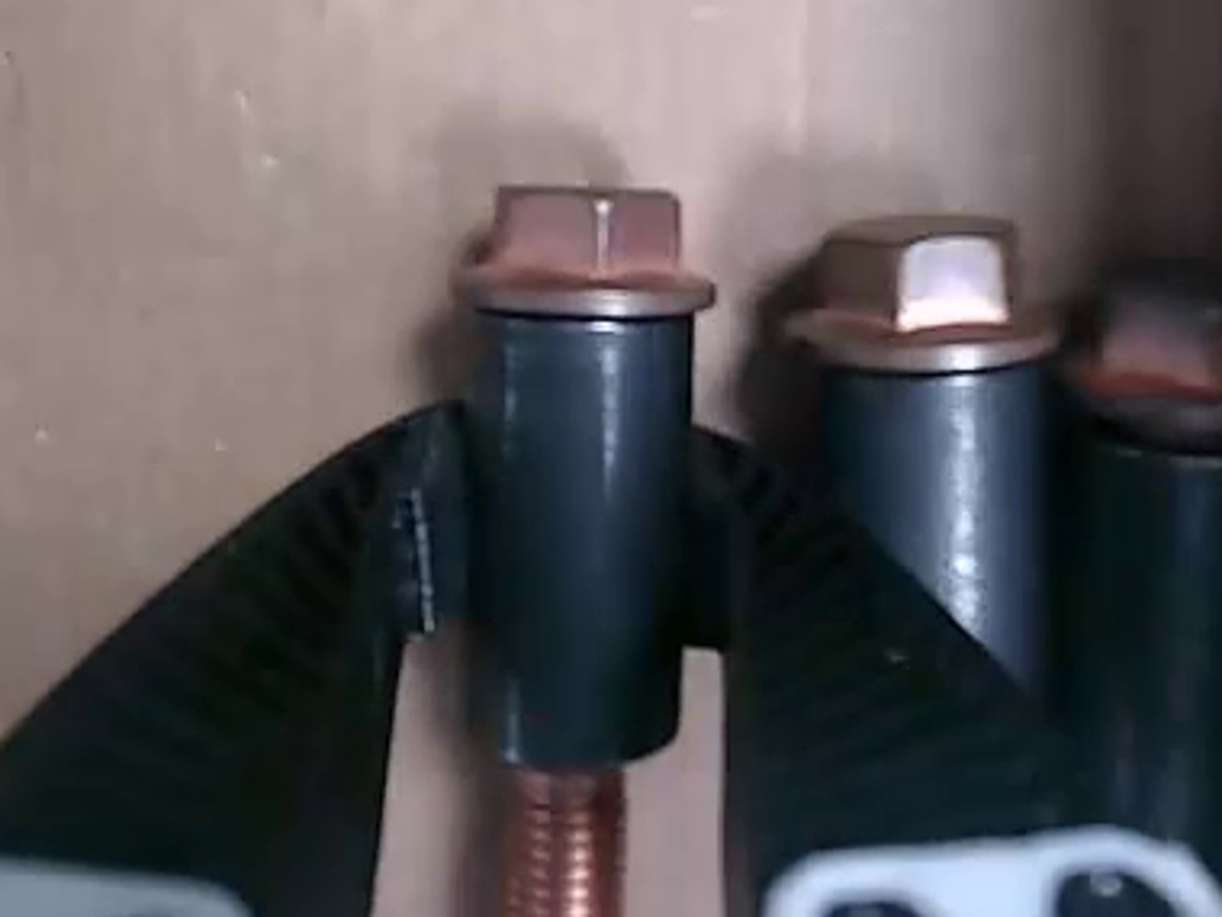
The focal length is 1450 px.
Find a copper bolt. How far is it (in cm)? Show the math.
Position in the image: (561, 867)
Opposite edges: (503, 899), (622, 899)
Size in pixels = 622 - 503 = 119 px
Physical size ~ 1.0 cm
Distance from the camera = focal length * physical size / size in pixels = 1450 * 1.0 / 119 = 12.2 cm
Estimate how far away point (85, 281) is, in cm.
13.0
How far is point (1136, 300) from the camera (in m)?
0.128
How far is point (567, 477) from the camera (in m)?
0.119
